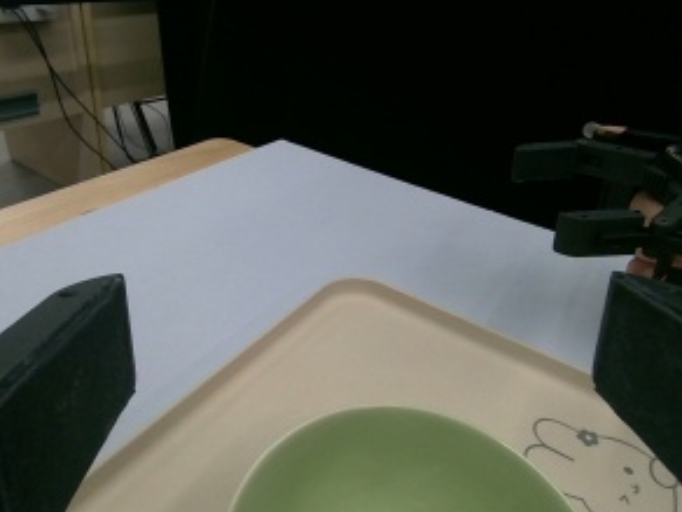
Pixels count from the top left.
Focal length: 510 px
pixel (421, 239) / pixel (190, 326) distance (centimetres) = 22.7
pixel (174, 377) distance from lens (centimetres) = 28.7
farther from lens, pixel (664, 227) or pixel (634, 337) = pixel (664, 227)
